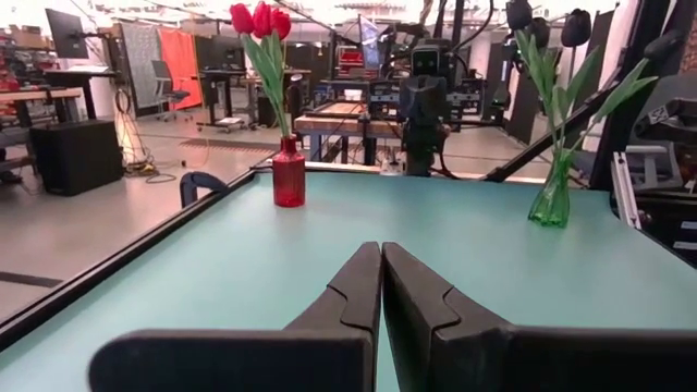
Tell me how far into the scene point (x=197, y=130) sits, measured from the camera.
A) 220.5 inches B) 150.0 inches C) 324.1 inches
A

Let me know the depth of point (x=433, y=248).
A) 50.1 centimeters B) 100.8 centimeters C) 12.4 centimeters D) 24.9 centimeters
A

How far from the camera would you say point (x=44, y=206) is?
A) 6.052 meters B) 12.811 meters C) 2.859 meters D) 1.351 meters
C

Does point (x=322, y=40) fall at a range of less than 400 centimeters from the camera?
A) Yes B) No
B

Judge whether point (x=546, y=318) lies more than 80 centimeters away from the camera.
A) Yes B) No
B

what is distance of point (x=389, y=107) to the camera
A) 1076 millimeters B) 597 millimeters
B

